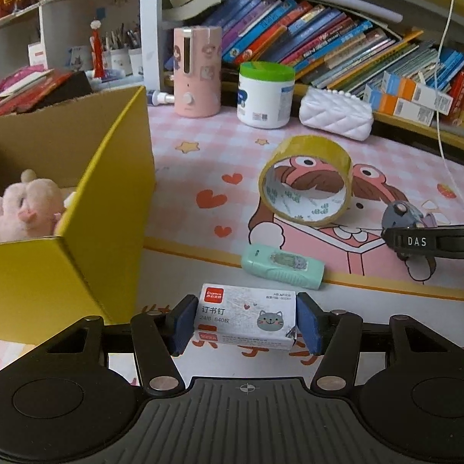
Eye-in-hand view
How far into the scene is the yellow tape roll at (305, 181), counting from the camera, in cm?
34.9
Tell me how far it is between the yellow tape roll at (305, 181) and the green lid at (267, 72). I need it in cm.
18.8
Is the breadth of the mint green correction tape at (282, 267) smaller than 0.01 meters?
no
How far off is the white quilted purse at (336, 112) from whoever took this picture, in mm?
419
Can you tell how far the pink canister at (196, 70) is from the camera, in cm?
40.9
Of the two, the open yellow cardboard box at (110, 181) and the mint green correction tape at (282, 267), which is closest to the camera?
open yellow cardboard box
